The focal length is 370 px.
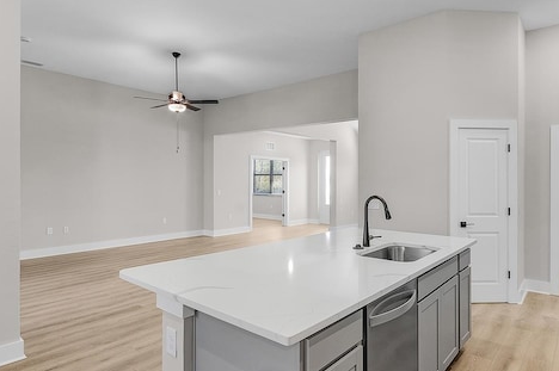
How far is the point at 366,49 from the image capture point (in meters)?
4.73

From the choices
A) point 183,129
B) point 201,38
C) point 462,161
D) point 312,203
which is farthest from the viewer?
point 312,203

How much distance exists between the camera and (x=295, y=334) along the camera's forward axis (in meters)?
1.20

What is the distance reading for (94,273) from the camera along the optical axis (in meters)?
5.41

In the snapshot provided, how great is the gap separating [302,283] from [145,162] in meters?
6.83

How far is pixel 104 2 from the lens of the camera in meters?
3.89

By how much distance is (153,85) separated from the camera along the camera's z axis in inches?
290

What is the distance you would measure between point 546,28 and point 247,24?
3640 mm

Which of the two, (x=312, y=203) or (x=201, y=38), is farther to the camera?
(x=312, y=203)

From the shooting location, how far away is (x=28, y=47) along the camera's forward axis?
5223 millimetres

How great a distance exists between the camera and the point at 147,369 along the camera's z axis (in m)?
2.73

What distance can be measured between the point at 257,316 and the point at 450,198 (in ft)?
11.3

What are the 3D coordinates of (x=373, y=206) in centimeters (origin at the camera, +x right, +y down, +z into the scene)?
(118, 26, 467)

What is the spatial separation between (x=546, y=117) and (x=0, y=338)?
5.87 metres

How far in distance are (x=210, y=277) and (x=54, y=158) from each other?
236 inches

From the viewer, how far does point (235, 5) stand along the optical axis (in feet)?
13.0

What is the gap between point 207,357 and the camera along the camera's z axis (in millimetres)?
1591

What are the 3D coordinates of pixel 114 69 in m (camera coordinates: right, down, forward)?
(-2.85, -2.00, 6.33)

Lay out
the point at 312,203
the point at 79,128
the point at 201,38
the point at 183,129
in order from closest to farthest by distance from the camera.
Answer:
1. the point at 201,38
2. the point at 79,128
3. the point at 183,129
4. the point at 312,203

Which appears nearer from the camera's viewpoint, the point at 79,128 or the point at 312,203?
the point at 79,128

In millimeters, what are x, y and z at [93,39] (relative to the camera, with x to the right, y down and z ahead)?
(-2501, -1969, 4947)

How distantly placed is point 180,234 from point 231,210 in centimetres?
142

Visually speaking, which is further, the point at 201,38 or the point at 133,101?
the point at 133,101
